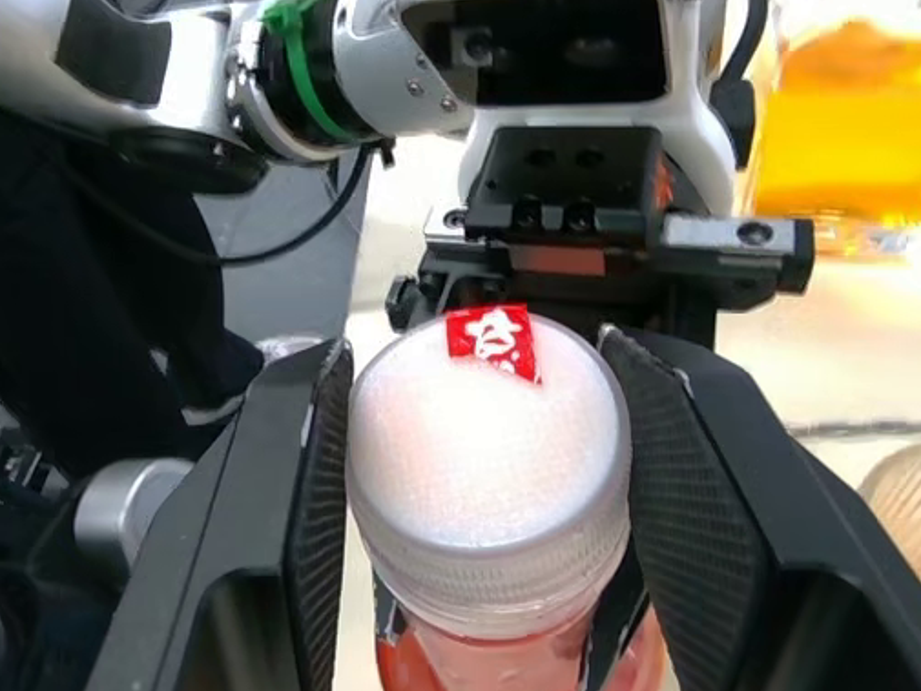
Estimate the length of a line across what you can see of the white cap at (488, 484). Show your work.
True size ≈ 3.6 cm
Endpoints: (488, 365), (488, 637)
Size in the image = 637 - 365 = 272 px
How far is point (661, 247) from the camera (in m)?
0.136
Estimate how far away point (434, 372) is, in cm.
9.2
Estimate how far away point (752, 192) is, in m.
0.338
